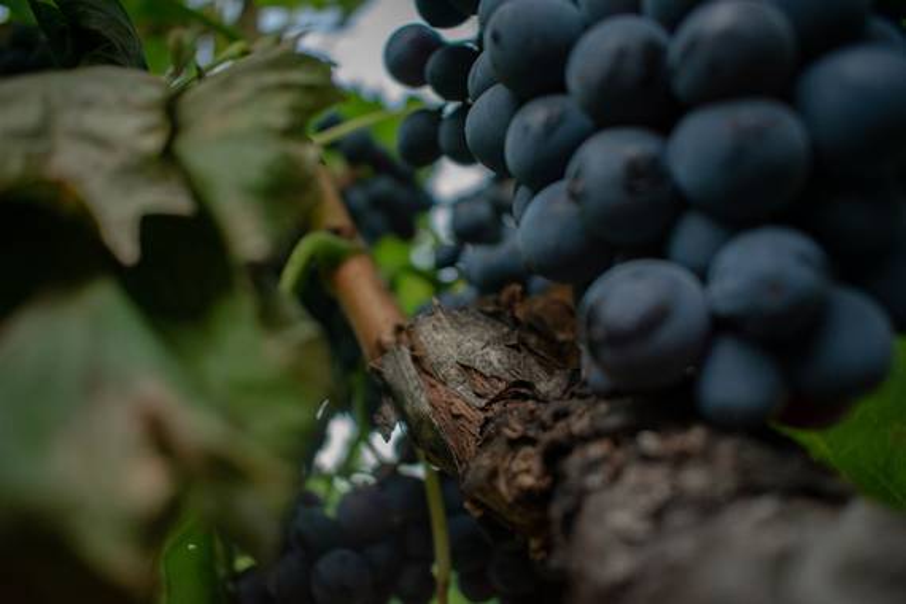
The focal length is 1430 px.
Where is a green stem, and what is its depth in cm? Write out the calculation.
Location: (360, 124)
Edges: (312, 140), (423, 104)
Span in the image = √((423 - 312)² + (140 - 104)²) = 117 px
Real span ≈ 2.7 cm
Depth = focal length · real span / span in the image = 1430 · 2.7 / 117 = 33.0 cm
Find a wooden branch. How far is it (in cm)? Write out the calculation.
Location: (358, 280)
Edges: (318, 172), (385, 352)
Span in the image = √((385 - 318)² + (352 - 172)²) = 192 px
Real span ≈ 3.8 cm
Depth = focal length · real span / span in the image = 1430 · 3.8 / 192 = 28.3 cm
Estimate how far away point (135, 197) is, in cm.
20.7
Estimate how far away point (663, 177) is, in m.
0.201
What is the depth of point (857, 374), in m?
0.192
